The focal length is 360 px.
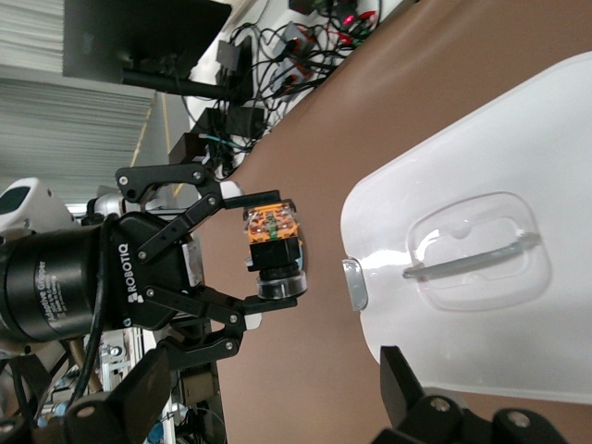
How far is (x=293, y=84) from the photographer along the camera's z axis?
2.521ft

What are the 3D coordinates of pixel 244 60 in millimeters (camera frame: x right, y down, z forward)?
(-156, -473, 1036)

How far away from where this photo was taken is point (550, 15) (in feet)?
1.280

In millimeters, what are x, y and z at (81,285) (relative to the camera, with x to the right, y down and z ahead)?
(-136, 39, 224)

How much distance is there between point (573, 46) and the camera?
0.373 metres

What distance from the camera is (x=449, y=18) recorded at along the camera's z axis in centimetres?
48.6

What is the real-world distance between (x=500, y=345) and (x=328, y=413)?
0.558m

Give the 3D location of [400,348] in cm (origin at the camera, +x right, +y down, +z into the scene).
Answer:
(11.1, 13.5, 38.7)

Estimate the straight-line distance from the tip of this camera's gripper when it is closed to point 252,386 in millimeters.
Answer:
1009

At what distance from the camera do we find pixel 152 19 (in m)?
0.809

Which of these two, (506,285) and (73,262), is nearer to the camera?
(73,262)

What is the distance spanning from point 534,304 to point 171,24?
908 millimetres

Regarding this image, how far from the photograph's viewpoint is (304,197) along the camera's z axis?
80.4 cm

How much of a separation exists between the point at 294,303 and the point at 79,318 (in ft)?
0.463

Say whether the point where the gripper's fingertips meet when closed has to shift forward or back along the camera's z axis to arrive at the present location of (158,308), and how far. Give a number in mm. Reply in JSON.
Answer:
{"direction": "forward", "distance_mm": 94}

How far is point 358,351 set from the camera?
67.0cm

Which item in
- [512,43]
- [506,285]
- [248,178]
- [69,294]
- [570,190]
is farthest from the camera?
[248,178]

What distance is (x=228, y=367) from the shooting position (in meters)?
1.232

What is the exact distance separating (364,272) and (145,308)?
0.258 metres

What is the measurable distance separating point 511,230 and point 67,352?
37.9 centimetres

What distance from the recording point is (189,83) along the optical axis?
3.318ft

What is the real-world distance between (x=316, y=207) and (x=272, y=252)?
516 millimetres

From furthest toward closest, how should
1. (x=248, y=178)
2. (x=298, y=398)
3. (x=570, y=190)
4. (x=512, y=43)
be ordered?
(x=248, y=178) > (x=298, y=398) > (x=512, y=43) > (x=570, y=190)

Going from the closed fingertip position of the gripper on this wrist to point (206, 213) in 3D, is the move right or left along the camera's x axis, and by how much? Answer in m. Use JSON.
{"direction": "left", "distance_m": 0.054}

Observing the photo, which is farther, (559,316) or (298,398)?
(298,398)

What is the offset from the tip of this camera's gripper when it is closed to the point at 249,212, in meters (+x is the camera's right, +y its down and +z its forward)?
(-0.024, -0.068, 0.091)

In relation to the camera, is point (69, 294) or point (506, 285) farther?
point (506, 285)
